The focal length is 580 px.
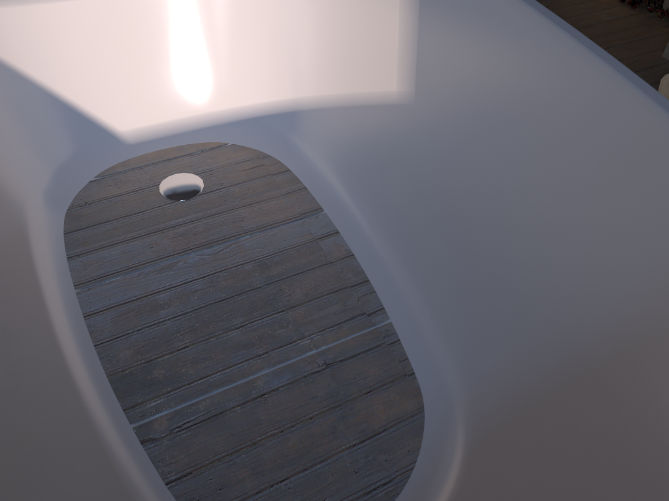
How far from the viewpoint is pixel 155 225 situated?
4.96 ft

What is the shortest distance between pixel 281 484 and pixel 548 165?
2.44 ft

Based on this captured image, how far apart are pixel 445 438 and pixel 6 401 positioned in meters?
0.77

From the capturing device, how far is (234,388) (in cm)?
120

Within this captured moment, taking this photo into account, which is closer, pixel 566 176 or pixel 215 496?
pixel 566 176

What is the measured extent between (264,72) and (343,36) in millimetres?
319

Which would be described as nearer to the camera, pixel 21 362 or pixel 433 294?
pixel 21 362

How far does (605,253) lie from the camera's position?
89 cm

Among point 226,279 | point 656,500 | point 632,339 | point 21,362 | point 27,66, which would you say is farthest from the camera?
point 27,66

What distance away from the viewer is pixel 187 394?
1187mm

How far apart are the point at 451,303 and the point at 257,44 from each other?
0.98 metres

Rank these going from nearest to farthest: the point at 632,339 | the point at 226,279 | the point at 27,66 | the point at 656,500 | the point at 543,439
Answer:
the point at 656,500 → the point at 632,339 → the point at 543,439 → the point at 226,279 → the point at 27,66

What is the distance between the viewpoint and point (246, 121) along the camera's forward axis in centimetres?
178

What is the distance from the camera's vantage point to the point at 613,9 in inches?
101

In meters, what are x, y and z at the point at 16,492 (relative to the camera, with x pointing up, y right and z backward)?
(-0.30, -0.40, -0.73)

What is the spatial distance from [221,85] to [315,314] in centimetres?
84

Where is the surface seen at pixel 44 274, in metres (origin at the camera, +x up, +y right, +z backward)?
(-0.06, -0.67, -1.34)

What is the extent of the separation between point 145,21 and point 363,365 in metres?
1.17

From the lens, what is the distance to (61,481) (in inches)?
34.2

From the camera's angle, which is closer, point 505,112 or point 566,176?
point 566,176

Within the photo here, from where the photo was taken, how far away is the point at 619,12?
2.54m

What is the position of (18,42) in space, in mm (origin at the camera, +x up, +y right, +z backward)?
(541, -822, -1507)

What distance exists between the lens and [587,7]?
2.56 meters
